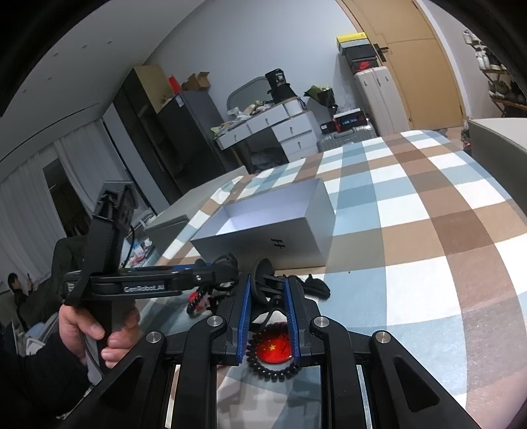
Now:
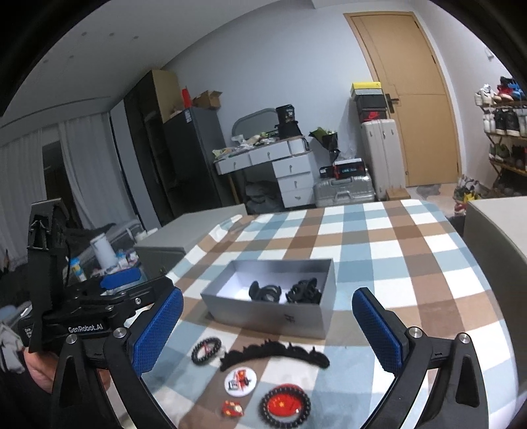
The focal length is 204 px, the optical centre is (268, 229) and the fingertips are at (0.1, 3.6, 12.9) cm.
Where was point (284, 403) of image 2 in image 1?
[275, 345]
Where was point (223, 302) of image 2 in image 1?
[210, 242]
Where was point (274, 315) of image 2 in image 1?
[263, 244]
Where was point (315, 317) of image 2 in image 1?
[304, 234]
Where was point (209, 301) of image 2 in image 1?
[199, 245]
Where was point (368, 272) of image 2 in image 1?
[369, 195]
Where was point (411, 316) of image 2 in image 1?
[425, 229]
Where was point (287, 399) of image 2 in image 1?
[278, 340]
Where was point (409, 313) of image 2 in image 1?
[422, 226]
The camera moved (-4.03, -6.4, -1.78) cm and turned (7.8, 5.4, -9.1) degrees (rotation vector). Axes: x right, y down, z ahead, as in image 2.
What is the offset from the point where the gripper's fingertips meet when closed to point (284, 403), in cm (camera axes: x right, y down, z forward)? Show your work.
In image 1: (275, 345)
Lens distortion: too large to triangulate
Depth by eye: about 15.2 cm
Right of the camera: about 1.6 cm
Down from the camera: about 17.8 cm
From the fingertips = (right, down, depth) - fingertips = (1.6, 17.8, 15.2) - (0.1, 3.6, 12.9) = (1.5, 14.2, 2.3) cm
Is that point where the fingertips would close? no
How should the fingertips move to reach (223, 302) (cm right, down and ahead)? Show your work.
In image 1: (210, 242)
Lens distortion: too large to triangulate
Depth by eye: about 26.8 cm
Right of the camera: about -6.4 cm
Down from the camera: about 10.2 cm
From the fingertips = (right, down, depth) - fingertips = (-6.4, 10.2, 26.8) - (0.1, 3.6, 12.9) = (-6.5, 6.6, 13.9) cm
Is that point where the fingertips would close? no
